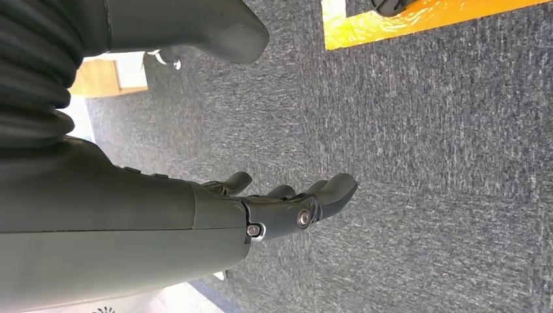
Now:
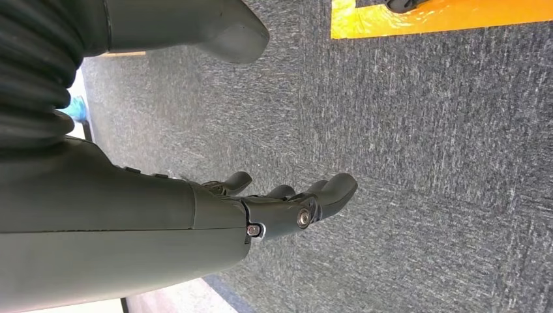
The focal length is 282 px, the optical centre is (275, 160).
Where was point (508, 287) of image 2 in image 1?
[546, 282]
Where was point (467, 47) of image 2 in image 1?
[462, 39]
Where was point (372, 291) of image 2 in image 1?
[400, 302]
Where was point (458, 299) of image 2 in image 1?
[494, 302]
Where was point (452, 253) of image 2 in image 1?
[479, 252]
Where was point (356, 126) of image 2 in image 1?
[361, 132]
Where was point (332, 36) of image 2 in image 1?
[327, 48]
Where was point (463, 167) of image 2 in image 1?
[477, 159]
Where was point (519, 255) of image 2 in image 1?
[552, 246]
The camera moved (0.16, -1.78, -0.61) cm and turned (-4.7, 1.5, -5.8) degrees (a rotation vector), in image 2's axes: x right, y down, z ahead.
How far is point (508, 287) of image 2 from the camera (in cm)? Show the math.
Same point in image 1: (546, 282)
Lens distortion: small
Without the rotation = (546, 282) rotated by (4.7, -1.5, 5.8) degrees = (512, 278)
Shift in y = 278 − 287 = -9 px, too small to triangulate
Estimated depth ≈ 47.1 cm
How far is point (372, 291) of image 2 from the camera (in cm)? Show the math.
Same point in image 1: (400, 302)
Lens distortion: small
Without the rotation = (400, 302) rotated by (4.7, -1.5, 5.8) degrees = (374, 284)
Shift in y = 284 − 291 = -7 px, too small to triangulate
Estimated depth ≈ 67.0 cm
